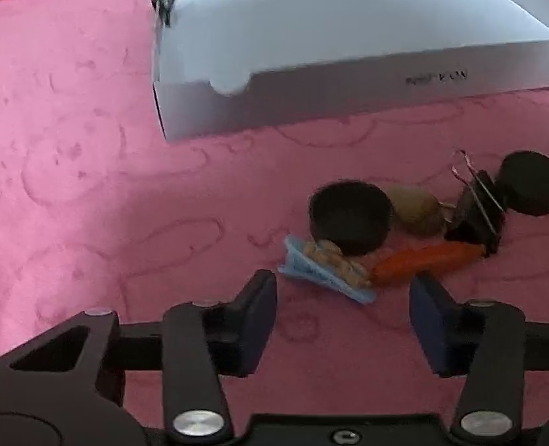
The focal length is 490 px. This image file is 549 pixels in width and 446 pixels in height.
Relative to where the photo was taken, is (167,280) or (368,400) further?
(167,280)

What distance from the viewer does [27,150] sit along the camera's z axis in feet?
0.845

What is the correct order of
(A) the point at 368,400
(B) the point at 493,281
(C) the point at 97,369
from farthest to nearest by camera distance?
(B) the point at 493,281 → (A) the point at 368,400 → (C) the point at 97,369

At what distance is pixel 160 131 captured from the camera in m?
0.260

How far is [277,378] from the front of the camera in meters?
0.161

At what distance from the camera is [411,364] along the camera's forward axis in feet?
0.521

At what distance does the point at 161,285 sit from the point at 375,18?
26.1cm

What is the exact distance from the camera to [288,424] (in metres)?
0.065

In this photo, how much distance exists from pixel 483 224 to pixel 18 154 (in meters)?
0.245

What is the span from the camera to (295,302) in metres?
0.180

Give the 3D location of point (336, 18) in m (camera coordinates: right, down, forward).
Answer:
(0.044, -0.151, 0.341)

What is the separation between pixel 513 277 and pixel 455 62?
0.415 feet

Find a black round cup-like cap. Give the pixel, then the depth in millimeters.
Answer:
(350, 217), 195 millimeters

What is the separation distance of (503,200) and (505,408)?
154 millimetres

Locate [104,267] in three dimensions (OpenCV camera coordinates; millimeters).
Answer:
(-71, 20, 197)

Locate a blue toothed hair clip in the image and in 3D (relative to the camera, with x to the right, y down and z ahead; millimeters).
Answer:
(326, 272), at (18, 17, 172)

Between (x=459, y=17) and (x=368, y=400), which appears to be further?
(x=459, y=17)

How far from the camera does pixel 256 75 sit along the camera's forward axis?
8.98 inches

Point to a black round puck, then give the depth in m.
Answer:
[533,183], 0.197 m

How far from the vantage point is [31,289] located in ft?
0.624
